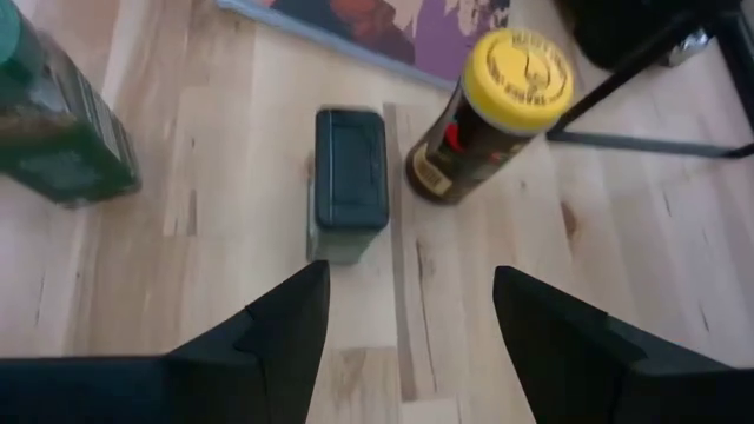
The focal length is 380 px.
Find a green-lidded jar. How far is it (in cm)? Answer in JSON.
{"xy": [53, 130], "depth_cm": 15.1}
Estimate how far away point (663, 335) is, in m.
0.268
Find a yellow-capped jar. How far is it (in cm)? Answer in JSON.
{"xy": [498, 105], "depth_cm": 15.8}
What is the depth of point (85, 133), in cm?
16.3
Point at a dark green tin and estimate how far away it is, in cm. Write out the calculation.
Location: (351, 183)
Opposite edges: (310, 186), (387, 186)
Span in pixels = 387 - 310 = 77 px
Real span ≈ 3.3 cm
Distance from the camera = focal length × real span / span in pixels = 380 × 3.3 / 77 = 16.3 cm
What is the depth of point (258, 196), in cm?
23.6
